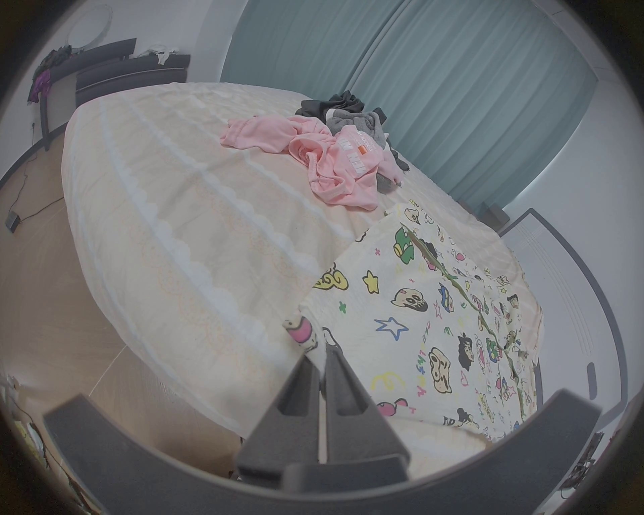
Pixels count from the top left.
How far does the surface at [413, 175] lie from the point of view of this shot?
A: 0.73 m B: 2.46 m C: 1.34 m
A
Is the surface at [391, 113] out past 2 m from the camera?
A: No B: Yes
A
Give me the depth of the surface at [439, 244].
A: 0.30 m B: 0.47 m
A
